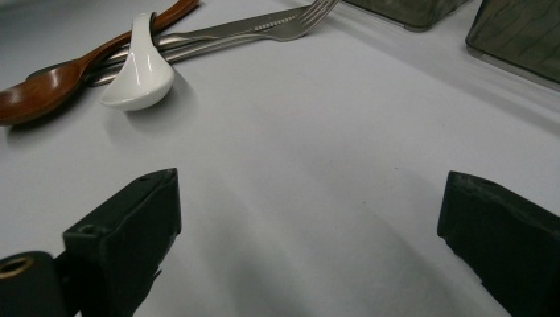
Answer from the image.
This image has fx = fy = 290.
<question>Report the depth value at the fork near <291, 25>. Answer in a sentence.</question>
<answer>The camera is separated from the fork near <291, 25> by 20.8 centimetres.</answer>
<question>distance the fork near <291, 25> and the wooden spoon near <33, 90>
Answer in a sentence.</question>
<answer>The distance separating the fork near <291, 25> and the wooden spoon near <33, 90> is roughly 17.2 centimetres.</answer>
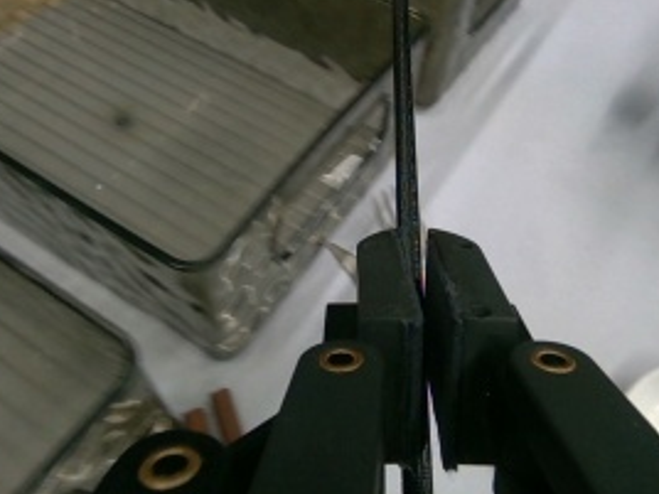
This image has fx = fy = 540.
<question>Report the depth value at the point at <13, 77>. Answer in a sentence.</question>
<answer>The camera is separated from the point at <13, 77> by 30.0 centimetres.</answer>
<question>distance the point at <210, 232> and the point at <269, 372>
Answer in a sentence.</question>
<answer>The distance separating the point at <210, 232> and the point at <269, 372> is roughly 7.3 centimetres.</answer>
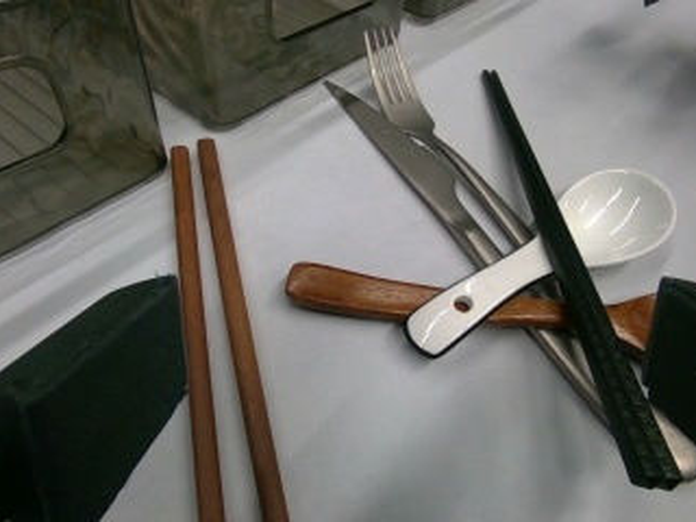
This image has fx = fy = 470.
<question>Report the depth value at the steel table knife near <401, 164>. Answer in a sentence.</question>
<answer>The camera is separated from the steel table knife near <401, 164> by 21.6 centimetres.</answer>
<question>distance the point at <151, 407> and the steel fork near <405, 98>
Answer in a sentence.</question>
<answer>The distance separating the point at <151, 407> and the steel fork near <405, 98> is roughly 21.5 centimetres.</answer>
